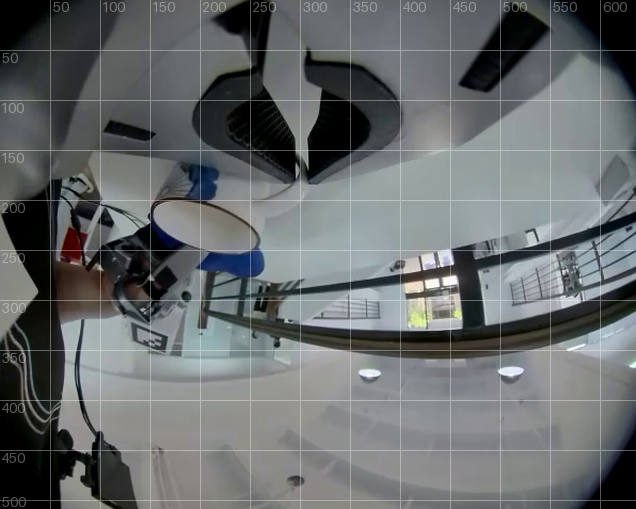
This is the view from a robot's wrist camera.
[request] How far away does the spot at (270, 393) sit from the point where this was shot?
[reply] 279 cm.
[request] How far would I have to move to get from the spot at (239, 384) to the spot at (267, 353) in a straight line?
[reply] 257 cm.
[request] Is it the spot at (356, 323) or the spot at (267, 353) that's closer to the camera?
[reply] The spot at (267, 353).
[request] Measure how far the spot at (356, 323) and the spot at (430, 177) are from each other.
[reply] 662 cm.
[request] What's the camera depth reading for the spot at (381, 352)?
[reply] 48 cm.
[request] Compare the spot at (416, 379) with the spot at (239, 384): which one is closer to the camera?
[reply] The spot at (239, 384).
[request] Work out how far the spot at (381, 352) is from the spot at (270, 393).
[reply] 380 cm.
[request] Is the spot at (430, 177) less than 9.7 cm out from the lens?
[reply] Nope.
